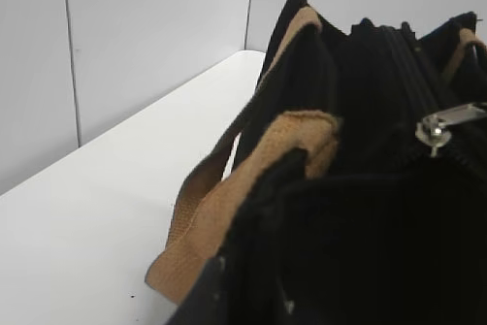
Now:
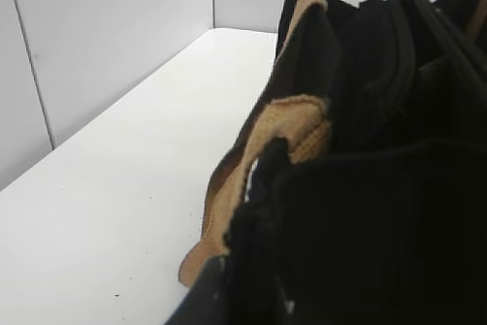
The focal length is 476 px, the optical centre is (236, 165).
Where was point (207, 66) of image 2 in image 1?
[233, 85]
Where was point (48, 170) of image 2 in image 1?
[72, 165]
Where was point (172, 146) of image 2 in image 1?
[191, 156]
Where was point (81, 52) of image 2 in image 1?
[115, 58]
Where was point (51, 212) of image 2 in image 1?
[70, 205]
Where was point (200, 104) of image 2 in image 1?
[223, 119]
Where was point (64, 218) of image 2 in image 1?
[82, 212]
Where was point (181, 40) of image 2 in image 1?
[211, 57]
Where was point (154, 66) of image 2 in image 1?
[182, 79]
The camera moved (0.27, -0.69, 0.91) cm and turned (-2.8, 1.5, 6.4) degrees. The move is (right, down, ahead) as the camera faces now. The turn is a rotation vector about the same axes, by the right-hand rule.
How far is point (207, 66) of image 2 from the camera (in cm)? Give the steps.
Same point in image 1: (233, 85)
Lens distortion: small
With the camera's turn undone = (233, 85) rotated by (2.8, -1.5, -6.4) degrees = (210, 62)
Parallax in y = 62 - 66 = -4 px, too small to triangulate
Estimated depth: about 54.6 cm
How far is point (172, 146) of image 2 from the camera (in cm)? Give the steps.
Same point in image 1: (191, 156)
Lens distortion: small
With the camera's turn undone = (191, 156) rotated by (2.8, -1.5, -6.4) degrees = (176, 138)
Parallax in y = 138 - 146 = -8 px, too small to triangulate
Estimated depth: about 38.6 cm
